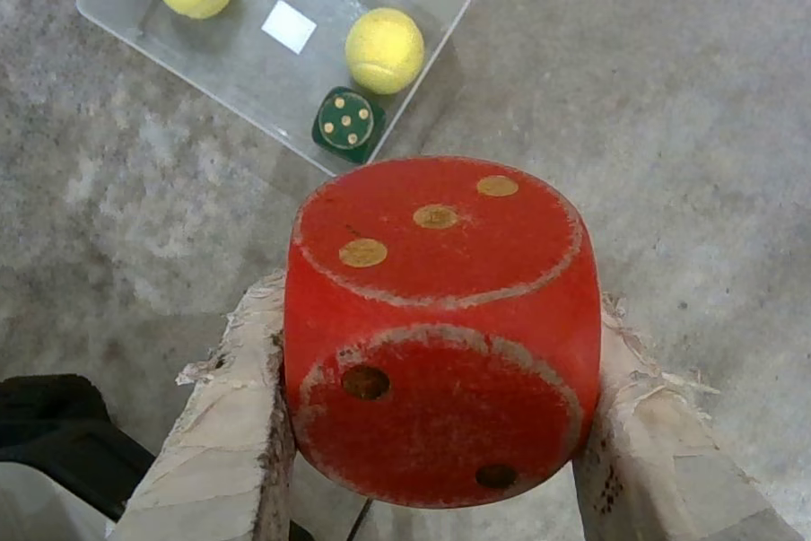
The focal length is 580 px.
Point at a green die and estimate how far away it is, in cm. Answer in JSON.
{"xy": [349, 119], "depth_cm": 48.5}
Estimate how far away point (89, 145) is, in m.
0.552
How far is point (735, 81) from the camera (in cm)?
51.7
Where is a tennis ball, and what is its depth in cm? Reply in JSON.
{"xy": [385, 39], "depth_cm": 46.9}
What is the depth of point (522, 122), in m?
0.530
